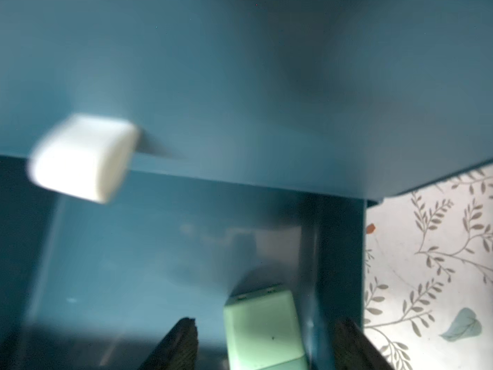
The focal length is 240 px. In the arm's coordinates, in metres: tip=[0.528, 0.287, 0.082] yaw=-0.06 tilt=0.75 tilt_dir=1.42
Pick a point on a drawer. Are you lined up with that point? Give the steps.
Drawer: at (124, 266)
Spot straight below the gripper: (267, 317)
Error right in the picture ~ -0.090 m
Error up in the picture ~ 0.025 m
Picture right, in the arm's axes = (cos(yaw), sin(yaw)) = (cos(-0.06), sin(-0.06)) = (0.998, -0.060)
Picture up, in the arm's axes = (-sin(yaw), cos(yaw)) = (0.060, 0.998)
Move = error right * picture right + error up * picture up = -0.090 * (0.998, -0.060) + 0.025 * (0.060, 0.998) = (-0.088, 0.030) m
Target = tip + move = (0.528, 0.287) + (-0.088, 0.030) = (0.440, 0.317) m
Length of the move = sqrt((-0.088)**2 + 0.030**2) = 0.093 m
Lined up (within 0.02 m)? 0.093 >= 0.02, so no
